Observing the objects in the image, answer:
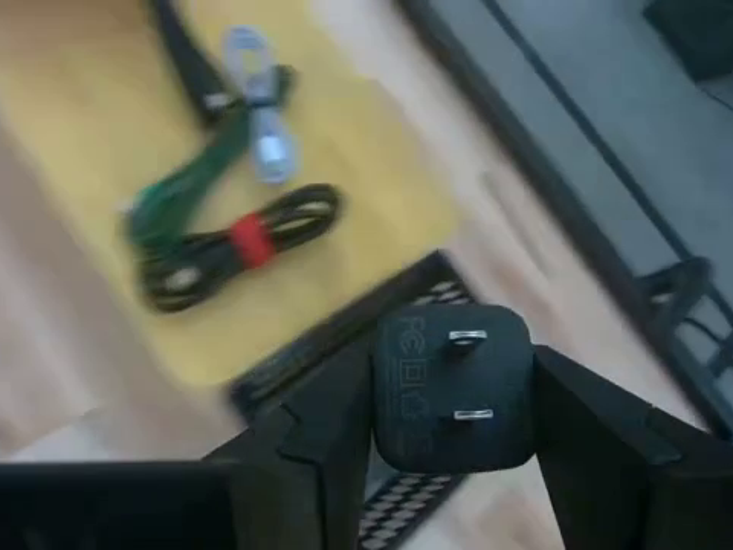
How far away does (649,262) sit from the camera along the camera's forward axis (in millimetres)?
1704

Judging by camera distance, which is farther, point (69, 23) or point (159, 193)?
point (69, 23)

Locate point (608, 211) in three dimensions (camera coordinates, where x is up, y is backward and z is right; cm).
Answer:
(22.8, -171.9, 87.2)

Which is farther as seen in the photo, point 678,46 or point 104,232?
point 678,46

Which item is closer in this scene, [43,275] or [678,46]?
[43,275]

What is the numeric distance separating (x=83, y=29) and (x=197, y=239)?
0.163m

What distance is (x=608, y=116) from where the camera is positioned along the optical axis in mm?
1912

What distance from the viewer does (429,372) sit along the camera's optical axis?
91mm

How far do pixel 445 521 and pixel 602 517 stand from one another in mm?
263

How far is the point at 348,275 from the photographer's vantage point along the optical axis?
1.111 ft

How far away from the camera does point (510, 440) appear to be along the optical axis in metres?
0.090

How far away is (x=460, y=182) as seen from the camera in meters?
0.402

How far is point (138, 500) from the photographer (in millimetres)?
37

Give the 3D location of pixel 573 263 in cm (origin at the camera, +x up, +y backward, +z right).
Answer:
(1.0, -41.5, 17.9)

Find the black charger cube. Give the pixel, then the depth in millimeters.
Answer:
(454, 387), 91 millimeters

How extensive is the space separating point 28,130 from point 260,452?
1.056 ft

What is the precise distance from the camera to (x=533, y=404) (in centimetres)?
9.2

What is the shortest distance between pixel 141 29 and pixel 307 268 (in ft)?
0.659
